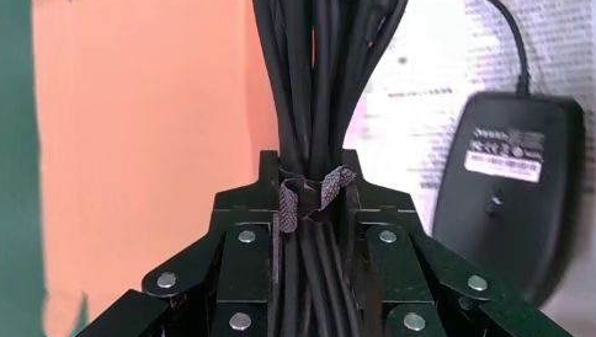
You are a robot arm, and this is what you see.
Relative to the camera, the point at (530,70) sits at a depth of 237 millimeters.
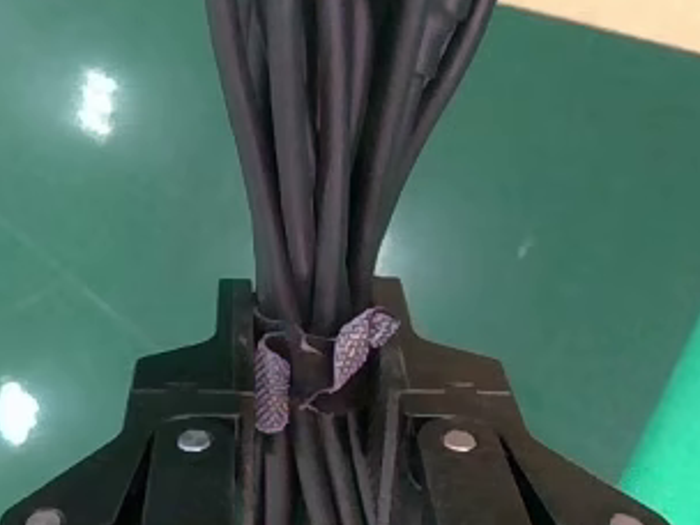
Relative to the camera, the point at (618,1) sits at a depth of 405 millimeters.
